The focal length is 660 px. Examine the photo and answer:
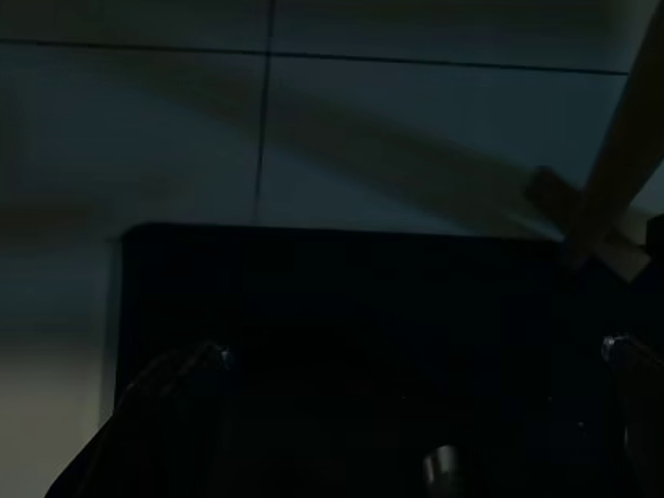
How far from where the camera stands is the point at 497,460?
25.05 inches

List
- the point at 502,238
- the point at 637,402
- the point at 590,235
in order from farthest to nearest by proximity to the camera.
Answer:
1. the point at 502,238
2. the point at 590,235
3. the point at 637,402

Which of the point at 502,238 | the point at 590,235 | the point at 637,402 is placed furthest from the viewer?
the point at 502,238

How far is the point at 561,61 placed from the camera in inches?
27.41

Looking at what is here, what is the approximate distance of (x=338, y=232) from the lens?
679 millimetres

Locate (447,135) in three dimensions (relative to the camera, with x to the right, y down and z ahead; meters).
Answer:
(0.124, -0.120, 0.689)

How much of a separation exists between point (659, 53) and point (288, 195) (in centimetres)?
41.5

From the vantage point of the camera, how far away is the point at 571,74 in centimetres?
69.3

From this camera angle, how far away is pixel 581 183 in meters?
0.672

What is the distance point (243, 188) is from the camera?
2.262 ft

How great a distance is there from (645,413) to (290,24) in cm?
69.2

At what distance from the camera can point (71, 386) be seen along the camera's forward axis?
2.164ft

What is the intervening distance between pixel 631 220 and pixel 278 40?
16.74 inches

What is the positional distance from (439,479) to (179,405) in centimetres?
59.7

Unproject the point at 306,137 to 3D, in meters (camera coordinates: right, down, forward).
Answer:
(-0.026, -0.118, 0.697)

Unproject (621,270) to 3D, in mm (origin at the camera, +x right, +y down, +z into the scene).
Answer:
(300, 23, 655)

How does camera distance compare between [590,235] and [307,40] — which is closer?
[590,235]

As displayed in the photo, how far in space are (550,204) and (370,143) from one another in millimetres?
200

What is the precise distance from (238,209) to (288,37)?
7.94 inches

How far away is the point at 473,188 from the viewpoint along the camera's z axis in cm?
67.7

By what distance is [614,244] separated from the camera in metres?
0.660

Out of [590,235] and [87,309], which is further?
[87,309]
